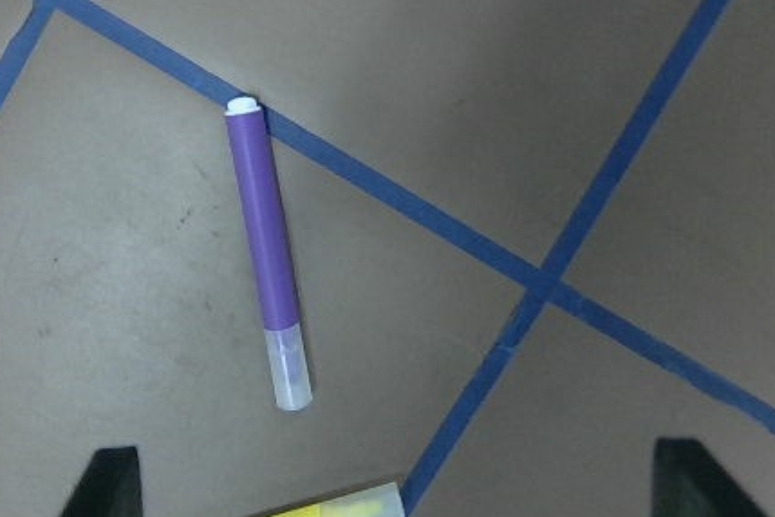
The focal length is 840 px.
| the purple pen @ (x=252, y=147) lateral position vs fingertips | 0.04 m to the left. |
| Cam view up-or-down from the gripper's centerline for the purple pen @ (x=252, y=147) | Up. |
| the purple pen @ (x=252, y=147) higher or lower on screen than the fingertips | Higher. |
